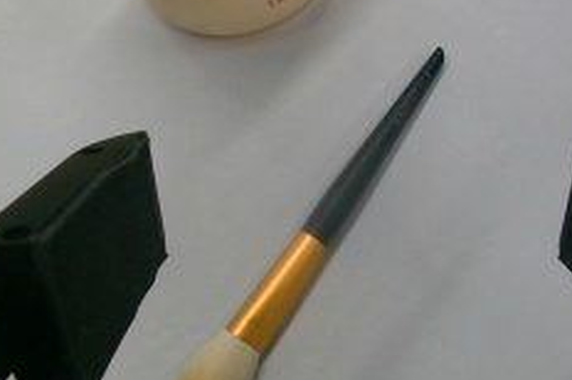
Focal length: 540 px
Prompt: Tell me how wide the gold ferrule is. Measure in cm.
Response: 1.5 centimetres

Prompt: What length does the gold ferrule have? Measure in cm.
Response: 4.4 centimetres

